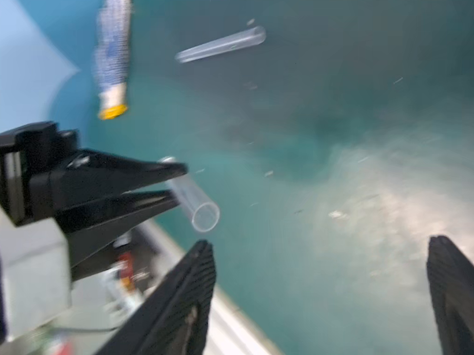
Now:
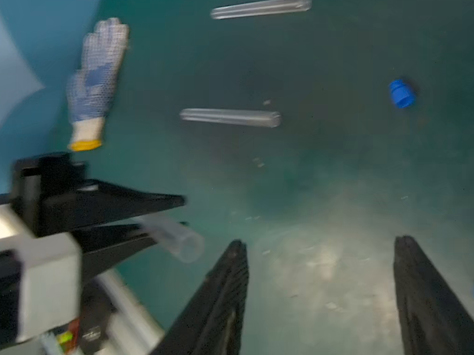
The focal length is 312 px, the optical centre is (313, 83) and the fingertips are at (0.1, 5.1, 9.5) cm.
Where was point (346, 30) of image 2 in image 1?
out of view
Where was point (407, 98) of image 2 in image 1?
out of view
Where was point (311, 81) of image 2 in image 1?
out of view
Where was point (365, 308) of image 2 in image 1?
[369, 210]
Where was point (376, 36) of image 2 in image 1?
out of view
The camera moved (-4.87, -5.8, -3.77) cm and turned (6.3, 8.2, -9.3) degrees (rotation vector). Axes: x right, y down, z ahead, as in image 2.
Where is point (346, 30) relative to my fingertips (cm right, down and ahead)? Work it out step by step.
In image 1: out of view, so can't triangulate
Estimated depth ≈ 31.9 cm
Right of the camera ≈ 3.4 cm
Down from the camera ≈ -5.0 cm
From the fingertips = (right, down, depth) - fingertips = (3.4, -5.0, 31.9) - (0.1, 5.1, 9.5) = (3.3, -10.1, 22.4) cm
Between the fingers? no
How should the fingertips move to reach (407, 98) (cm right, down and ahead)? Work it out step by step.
In image 1: out of view, so can't triangulate
Estimated depth ≈ 26.6 cm
Right of the camera = (x - centre x) × depth / focal length = (407 - 313) × 26.6 / 312 = 8.0 cm
Down from the camera = (y - centre y) × depth / focal length = (98 - 83) × 26.6 / 312 = 1.3 cm
From the fingertips = (right, down, depth) - fingertips = (8.0, 1.3, 26.6) - (0.1, 5.1, 9.5) = (7.9, -3.8, 17.1) cm
Between the fingers? no
